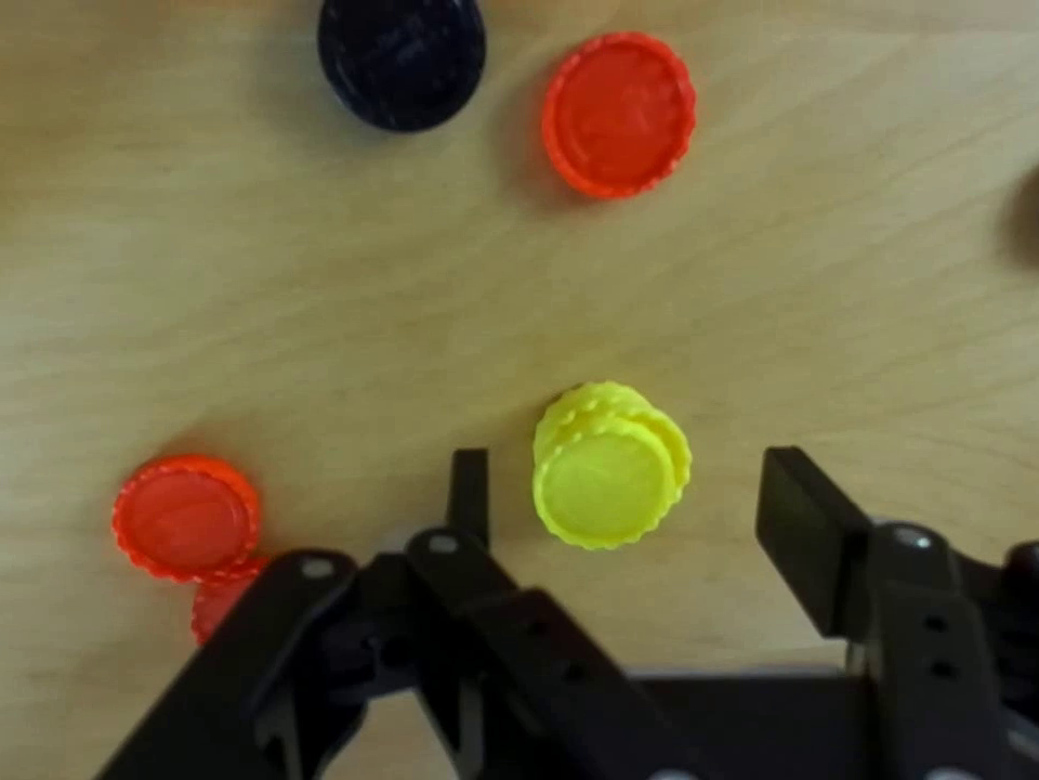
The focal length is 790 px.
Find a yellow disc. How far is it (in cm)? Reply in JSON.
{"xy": [604, 475], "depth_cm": 17.8}
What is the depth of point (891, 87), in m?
0.171
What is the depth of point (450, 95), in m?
0.151
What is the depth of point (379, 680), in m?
0.117
